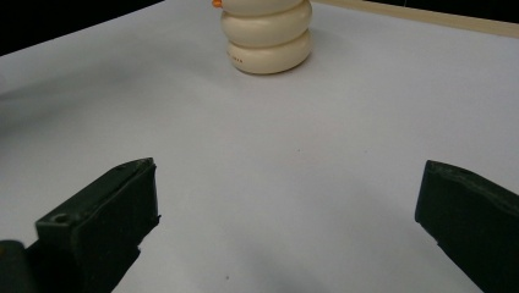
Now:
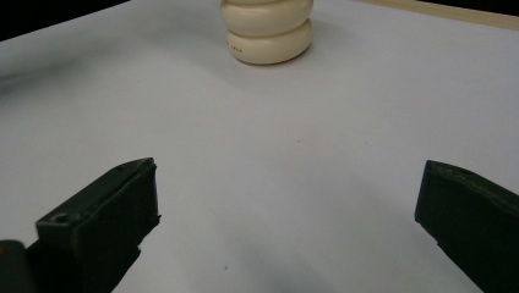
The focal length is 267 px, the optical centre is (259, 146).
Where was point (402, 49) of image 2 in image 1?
[399, 57]
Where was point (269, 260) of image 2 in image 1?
[272, 267]
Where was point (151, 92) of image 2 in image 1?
[154, 102]
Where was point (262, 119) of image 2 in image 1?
[263, 127]
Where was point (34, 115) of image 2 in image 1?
[40, 126]
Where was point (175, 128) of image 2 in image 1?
[178, 138]
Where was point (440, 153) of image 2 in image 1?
[440, 156]
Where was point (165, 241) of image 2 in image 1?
[170, 249]
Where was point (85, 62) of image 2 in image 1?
[88, 74]
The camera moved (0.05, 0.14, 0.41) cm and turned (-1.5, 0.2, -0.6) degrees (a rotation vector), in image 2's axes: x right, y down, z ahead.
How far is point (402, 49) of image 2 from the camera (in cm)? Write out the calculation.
Same point in image 1: (399, 57)
Lens distortion: small
With the camera's turn undone = (399, 57) rotated by (1.5, -0.2, 0.6) degrees = (400, 51)
Shift in x = 400 - 402 = -2 px, too small to triangulate
Estimated depth ≈ 29.1 cm
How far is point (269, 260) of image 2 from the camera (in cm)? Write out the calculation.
Same point in image 1: (272, 267)
Lens distortion: small
With the camera's turn undone = (272, 267) rotated by (1.5, -0.2, 0.6) degrees = (270, 259)
Shift in x = 270 - 269 = 1 px, too small to triangulate
Estimated depth ≈ 15.2 cm
